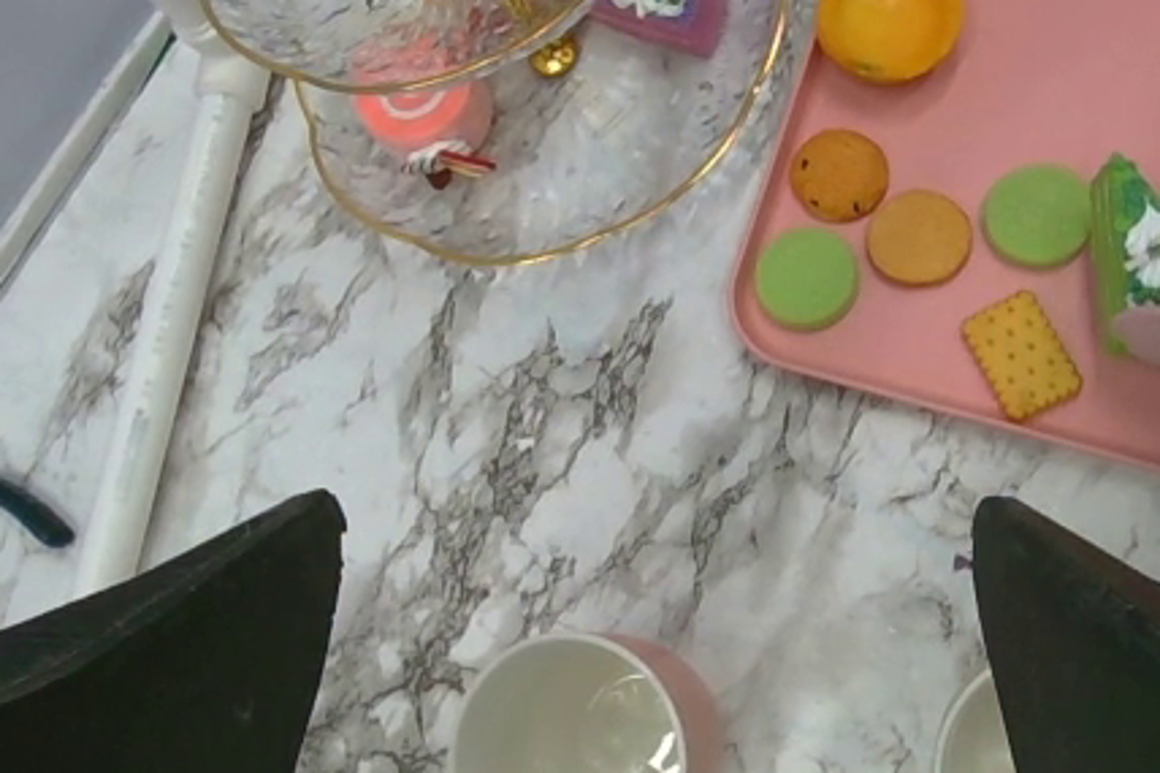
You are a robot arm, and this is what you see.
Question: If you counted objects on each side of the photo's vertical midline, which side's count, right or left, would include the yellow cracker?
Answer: right

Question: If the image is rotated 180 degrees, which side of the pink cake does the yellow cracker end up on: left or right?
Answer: left

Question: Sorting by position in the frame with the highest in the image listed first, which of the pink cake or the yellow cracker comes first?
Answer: the pink cake

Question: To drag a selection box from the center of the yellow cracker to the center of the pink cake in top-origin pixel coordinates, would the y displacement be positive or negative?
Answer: negative

